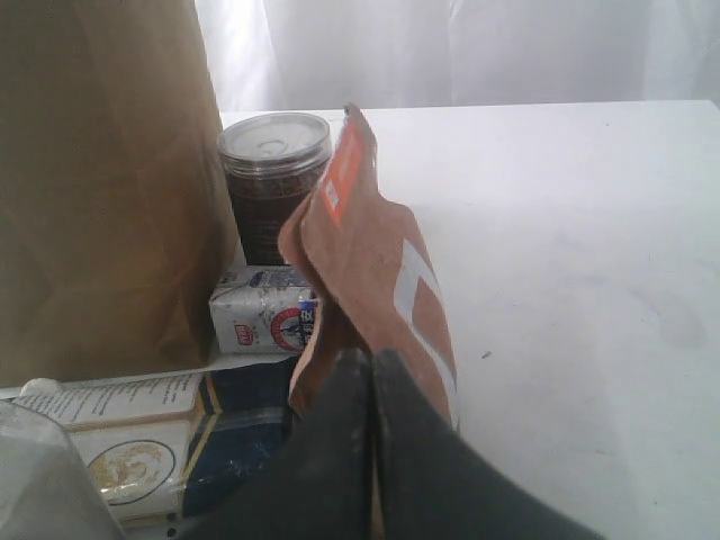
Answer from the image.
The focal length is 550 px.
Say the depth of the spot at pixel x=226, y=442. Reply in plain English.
Estimated at 11.2 inches.

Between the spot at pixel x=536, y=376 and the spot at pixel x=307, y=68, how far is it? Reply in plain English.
It's about 23.9 inches.

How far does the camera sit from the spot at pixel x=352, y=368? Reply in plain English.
The depth is 4.2 inches.

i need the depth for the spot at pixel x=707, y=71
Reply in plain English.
28.3 inches, roughly.

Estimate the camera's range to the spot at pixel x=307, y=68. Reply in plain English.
31.9 inches from the camera.

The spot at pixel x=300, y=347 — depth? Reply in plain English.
14.1 inches or so.

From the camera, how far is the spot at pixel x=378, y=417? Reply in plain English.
Its depth is about 3.6 inches.

